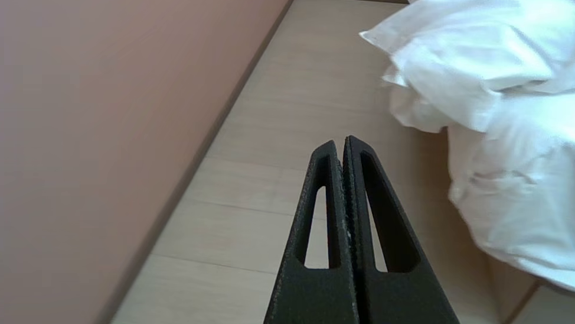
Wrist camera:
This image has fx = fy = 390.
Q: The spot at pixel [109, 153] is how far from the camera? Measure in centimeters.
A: The depth is 80.5 centimeters.
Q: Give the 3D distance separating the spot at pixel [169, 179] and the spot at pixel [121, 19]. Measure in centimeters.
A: Somewhere around 44.3 centimeters.
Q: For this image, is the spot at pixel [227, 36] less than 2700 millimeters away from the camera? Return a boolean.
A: true
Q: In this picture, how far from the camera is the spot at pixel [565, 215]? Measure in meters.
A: 0.540 meters, roughly.
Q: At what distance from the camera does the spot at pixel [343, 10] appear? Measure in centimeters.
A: About 232.3 centimeters.
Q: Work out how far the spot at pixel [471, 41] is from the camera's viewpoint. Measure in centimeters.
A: Estimated at 52.7 centimeters.
